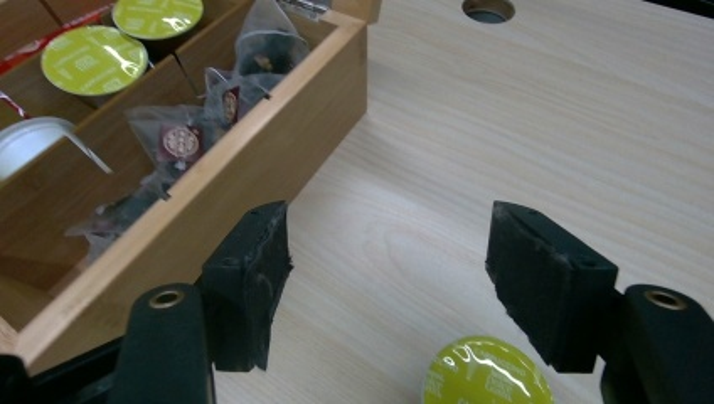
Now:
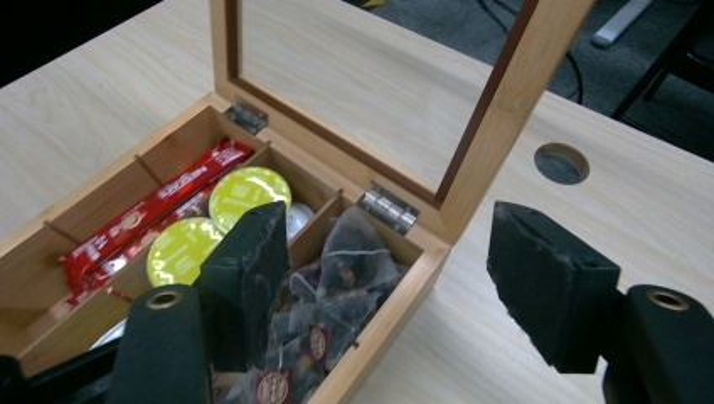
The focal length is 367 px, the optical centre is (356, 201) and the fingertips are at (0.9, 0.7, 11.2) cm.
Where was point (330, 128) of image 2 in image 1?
out of view
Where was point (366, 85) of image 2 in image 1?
out of view
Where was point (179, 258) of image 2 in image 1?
[78, 57]
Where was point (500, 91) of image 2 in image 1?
out of view
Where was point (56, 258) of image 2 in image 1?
out of view
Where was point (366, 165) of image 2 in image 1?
out of view
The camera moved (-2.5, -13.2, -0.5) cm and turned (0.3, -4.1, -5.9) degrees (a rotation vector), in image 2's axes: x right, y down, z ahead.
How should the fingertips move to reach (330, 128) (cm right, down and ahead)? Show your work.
Same point in image 1: out of view, so can't triangulate
Estimated depth: about 25.2 cm
Right of the camera = (x - centre x) * depth / focal length = (330 - 356) * 25.2 / 367 = -1.8 cm
Down from the camera = (y - centre y) * depth / focal length = (128 - 201) * 25.2 / 367 = -5.0 cm
Offset = (right, down, depth) - fingertips = (-1.8, -5.0, 25.2) - (0.9, 0.7, 11.2) = (-2.7, -5.7, 14.0) cm
Between the fingers? no
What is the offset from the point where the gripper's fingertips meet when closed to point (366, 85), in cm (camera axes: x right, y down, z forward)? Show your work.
Same point in image 1: out of view, so can't triangulate
Estimated depth: about 23.2 cm
Right of the camera = (x - centre x) * depth / focal length = (366 - 356) * 23.2 / 367 = 0.6 cm
Down from the camera = (y - centre y) * depth / focal length = (85 - 201) * 23.2 / 367 = -7.3 cm
Offset = (right, down, depth) - fingertips = (0.6, -7.3, 23.2) - (0.9, 0.7, 11.2) = (-0.3, -8.0, 12.0) cm
Between the fingers? no
